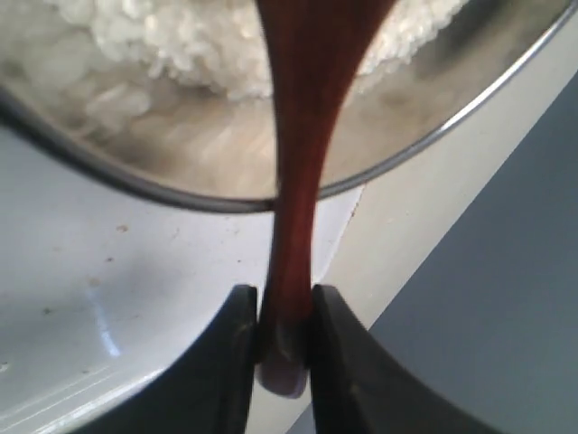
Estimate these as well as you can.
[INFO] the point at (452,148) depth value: 310 mm
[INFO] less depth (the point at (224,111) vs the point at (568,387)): the point at (224,111)
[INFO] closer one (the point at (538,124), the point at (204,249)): the point at (204,249)
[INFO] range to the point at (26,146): 118 mm
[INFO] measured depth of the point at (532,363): 439 mm
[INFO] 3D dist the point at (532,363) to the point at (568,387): 34 mm
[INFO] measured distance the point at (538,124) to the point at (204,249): 326 mm
